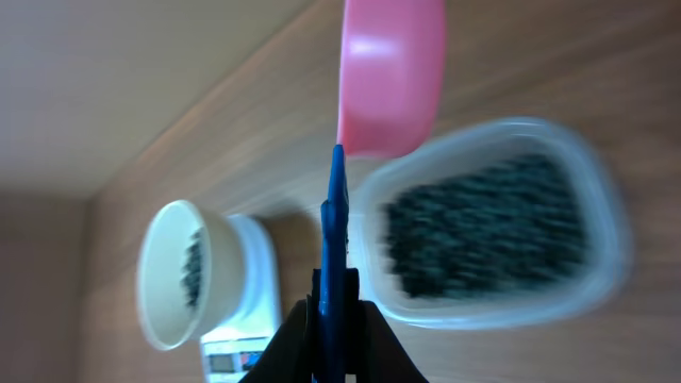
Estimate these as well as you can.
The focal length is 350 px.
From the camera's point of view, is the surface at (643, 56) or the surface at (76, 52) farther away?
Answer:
The surface at (76, 52)
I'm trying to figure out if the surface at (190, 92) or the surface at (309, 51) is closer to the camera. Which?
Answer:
The surface at (309, 51)
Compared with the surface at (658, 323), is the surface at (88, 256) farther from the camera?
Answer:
Yes
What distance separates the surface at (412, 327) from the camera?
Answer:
30.6 centimeters
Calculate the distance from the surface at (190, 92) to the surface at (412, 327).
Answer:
54.4 centimeters
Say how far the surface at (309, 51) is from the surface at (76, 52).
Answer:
34.5 centimeters
